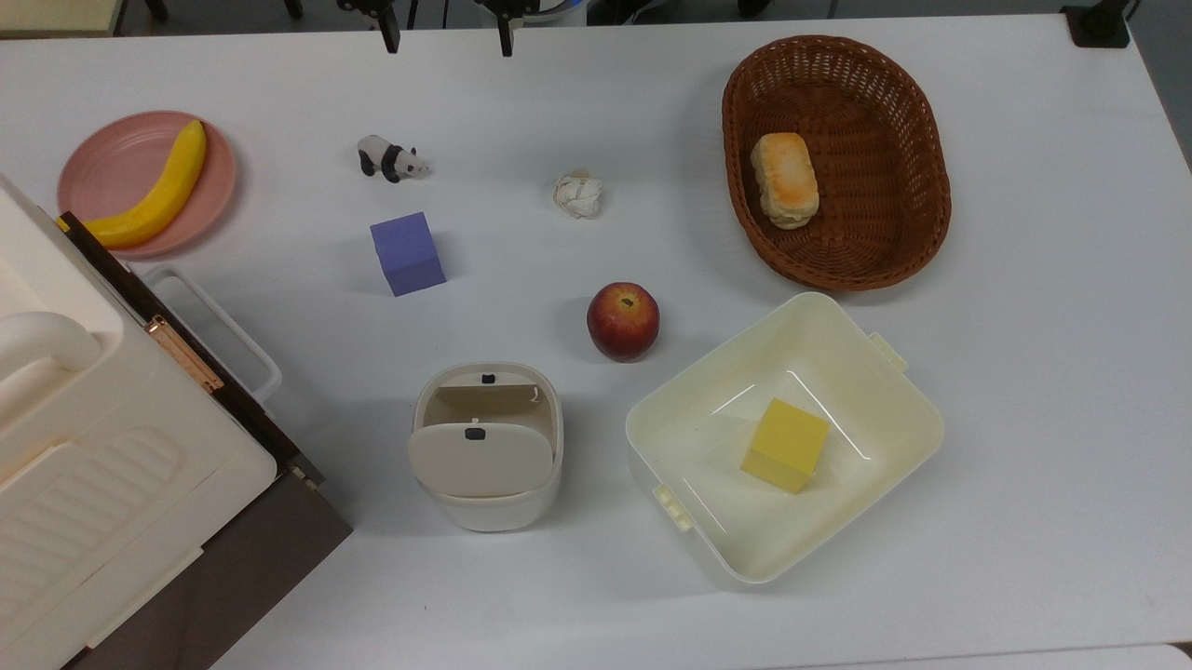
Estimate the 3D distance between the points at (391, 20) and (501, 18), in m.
0.09
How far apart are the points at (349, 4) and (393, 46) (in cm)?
5.0
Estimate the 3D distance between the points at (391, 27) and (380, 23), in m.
0.01
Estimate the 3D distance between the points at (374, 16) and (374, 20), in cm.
1.1
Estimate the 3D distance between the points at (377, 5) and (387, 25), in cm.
2.3
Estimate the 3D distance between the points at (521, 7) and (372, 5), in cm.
11.3
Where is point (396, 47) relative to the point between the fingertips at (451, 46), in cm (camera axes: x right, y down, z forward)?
-4.4, 0.3, -0.3
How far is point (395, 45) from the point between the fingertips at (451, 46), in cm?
4.4
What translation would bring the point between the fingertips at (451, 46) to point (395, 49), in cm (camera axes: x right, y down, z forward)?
-4.3, 0.5, -0.7
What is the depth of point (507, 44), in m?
0.65
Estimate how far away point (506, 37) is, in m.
0.65
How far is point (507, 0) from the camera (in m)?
0.62
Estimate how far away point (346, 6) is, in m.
0.62
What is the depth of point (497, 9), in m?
0.62
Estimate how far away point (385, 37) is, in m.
0.65
